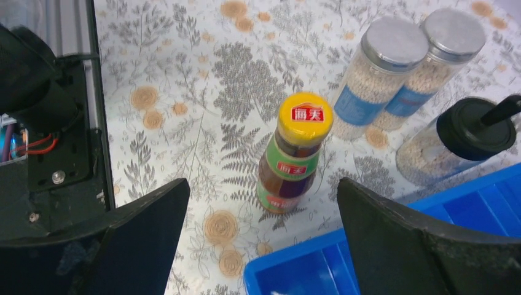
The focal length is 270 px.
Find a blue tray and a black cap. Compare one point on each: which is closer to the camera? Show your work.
Blue tray: at (308, 268), depth ≈ 29.1 cm
Black cap: at (476, 141), depth ≈ 24.7 cm
Compare the depths: 24.7 < 29.1
Closer: black cap
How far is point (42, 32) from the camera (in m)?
0.415
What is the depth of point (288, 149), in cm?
17.0
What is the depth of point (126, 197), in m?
0.320
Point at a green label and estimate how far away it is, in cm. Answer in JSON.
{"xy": [292, 168], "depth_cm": 19.1}
